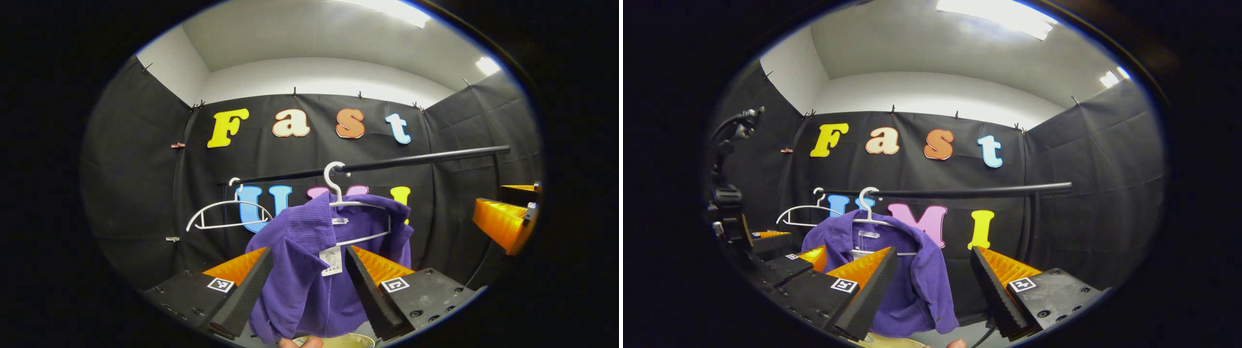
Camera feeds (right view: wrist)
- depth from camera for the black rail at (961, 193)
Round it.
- Approximately 10 inches.
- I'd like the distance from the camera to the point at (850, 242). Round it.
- That's 11 inches.
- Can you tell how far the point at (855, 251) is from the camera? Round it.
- The point at (855, 251) sits about 13 inches away.
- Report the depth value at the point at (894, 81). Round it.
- Its depth is about 61 inches.
